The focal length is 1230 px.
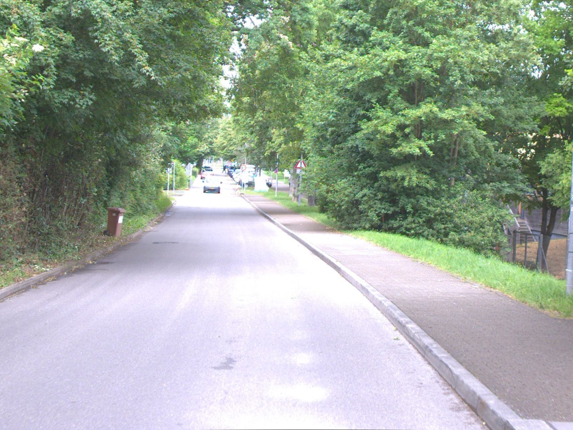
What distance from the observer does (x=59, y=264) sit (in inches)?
994

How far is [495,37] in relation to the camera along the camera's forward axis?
152 feet

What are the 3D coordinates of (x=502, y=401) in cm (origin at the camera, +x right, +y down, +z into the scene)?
(154, 132, 873)

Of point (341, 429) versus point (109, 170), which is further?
point (109, 170)

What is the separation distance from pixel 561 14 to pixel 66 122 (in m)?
34.7

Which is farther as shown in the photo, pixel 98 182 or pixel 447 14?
pixel 447 14

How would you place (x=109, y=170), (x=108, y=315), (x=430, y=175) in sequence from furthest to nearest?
(x=430, y=175) > (x=109, y=170) > (x=108, y=315)

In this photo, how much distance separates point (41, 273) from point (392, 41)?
908 inches

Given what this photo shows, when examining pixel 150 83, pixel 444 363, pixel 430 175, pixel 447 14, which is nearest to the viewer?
pixel 444 363

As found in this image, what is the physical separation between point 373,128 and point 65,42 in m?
22.7

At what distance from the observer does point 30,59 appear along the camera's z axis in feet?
60.8

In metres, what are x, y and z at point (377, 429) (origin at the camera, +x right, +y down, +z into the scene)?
(0.62, 1.46, 8.39)

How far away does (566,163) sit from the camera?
147 feet

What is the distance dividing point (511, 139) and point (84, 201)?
21205mm

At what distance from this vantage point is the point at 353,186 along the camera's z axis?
149 ft

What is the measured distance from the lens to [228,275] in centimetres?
2496

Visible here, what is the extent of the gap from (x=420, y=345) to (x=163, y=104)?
16.1 meters

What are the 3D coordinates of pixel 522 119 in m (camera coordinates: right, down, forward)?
(8.87, -3.55, 46.02)

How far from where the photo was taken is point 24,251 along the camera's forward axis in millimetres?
23307

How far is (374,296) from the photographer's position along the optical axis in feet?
62.8

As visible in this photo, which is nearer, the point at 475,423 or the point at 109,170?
the point at 475,423

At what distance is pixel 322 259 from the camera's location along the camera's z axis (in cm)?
3109

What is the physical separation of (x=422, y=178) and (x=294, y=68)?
903 inches
